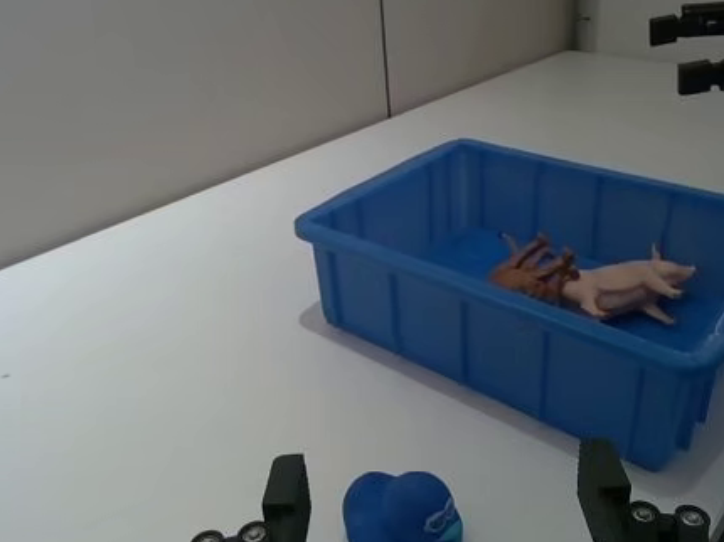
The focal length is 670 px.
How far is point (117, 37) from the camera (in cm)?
52.2
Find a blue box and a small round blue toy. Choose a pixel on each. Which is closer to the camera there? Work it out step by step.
Blue box: at (372, 244), depth ≈ 35.7 cm
Small round blue toy: at (401, 527), depth ≈ 24.5 cm
Compare the depths: 24.5 < 35.7
Closer to the camera: small round blue toy
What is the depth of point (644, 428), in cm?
29.4
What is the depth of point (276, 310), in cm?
43.4
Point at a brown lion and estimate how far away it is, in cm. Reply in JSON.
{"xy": [526, 271], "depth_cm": 39.0}
